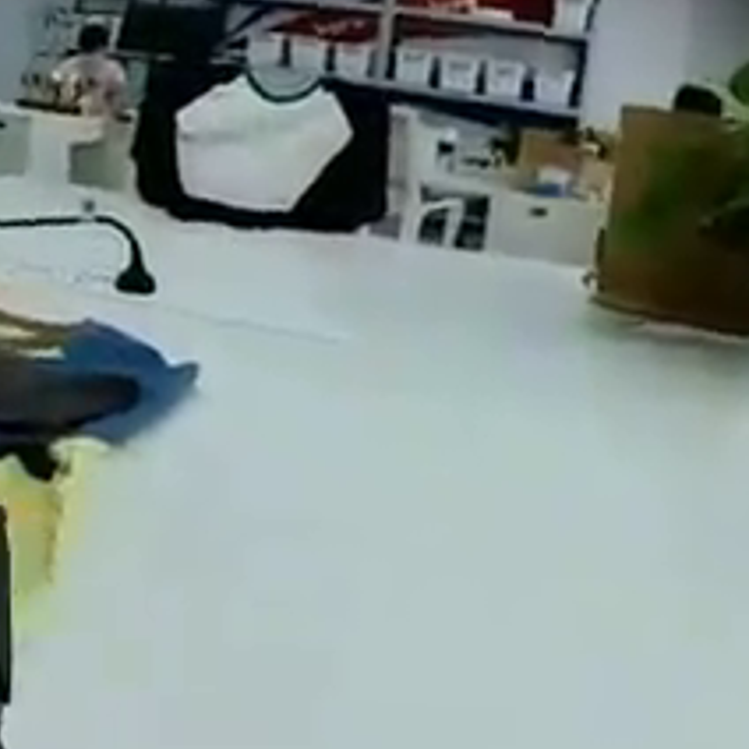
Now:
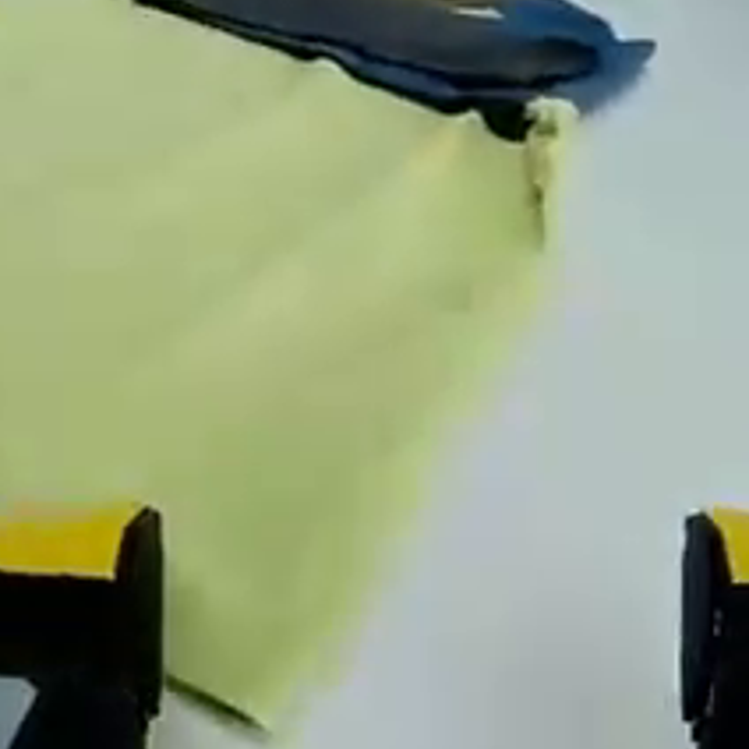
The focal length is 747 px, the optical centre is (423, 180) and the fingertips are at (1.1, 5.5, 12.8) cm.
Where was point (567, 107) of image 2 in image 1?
[91, 445]
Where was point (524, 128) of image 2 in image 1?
[51, 469]
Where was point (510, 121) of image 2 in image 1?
[41, 463]
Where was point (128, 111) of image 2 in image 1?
out of view
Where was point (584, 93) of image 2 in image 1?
[118, 427]
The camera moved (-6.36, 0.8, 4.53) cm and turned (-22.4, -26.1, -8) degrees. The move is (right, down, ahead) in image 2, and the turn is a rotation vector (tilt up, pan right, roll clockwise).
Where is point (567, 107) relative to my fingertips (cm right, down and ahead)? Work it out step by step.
In image 1: (91, 445)
Lens distortion: too large to triangulate
Estimated depth ≈ 31.4 cm
Right of the camera = (x - centre x) * depth / focal length = (567 - 423) * 31.4 / 747 = 6.1 cm
Down from the camera = (y - centre y) * depth / focal length = (107 - 180) * 31.4 / 747 = -3.1 cm
From the fingertips = (right, down, depth) - fingertips = (6.1, -3.1, 31.4) - (1.1, 5.5, 12.8) = (5.0, -8.6, 18.6) cm
Between the fingers? no
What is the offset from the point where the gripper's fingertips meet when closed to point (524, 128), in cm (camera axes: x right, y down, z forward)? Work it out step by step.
In image 1: (51, 469)
Lens distortion: too large to triangulate
Estimated depth ≈ 29.8 cm
Right of the camera = (x - centre x) * depth / focal length = (524 - 423) * 29.8 / 747 = 4.0 cm
Down from the camera = (y - centre y) * depth / focal length = (128 - 180) * 29.8 / 747 = -2.1 cm
From the fingertips = (right, down, depth) - fingertips = (4.0, -2.1, 29.8) - (1.1, 5.5, 12.8) = (2.9, -7.6, 17.0) cm
Between the fingers? no
